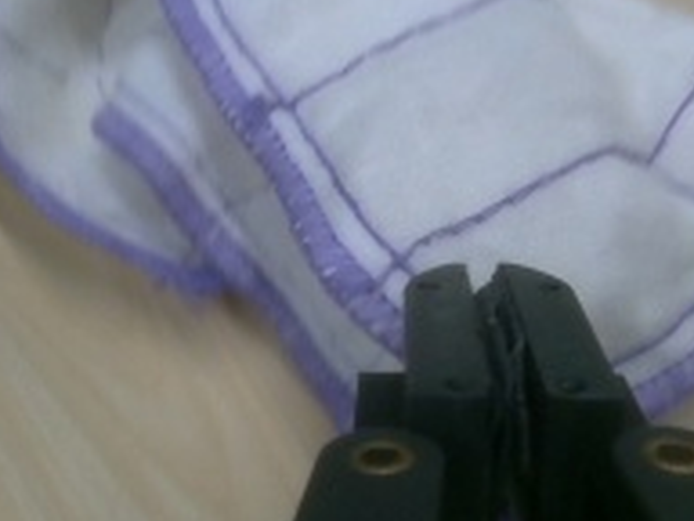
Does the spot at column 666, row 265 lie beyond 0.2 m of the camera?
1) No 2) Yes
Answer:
1
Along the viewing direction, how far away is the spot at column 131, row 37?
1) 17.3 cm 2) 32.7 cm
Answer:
1
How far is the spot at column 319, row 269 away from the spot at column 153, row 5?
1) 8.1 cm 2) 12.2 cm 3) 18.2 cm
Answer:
1
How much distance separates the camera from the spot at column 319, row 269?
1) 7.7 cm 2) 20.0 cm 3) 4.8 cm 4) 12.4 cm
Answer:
4
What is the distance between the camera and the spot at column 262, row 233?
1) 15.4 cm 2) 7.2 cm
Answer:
1
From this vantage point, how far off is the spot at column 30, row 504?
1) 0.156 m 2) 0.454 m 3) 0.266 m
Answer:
1
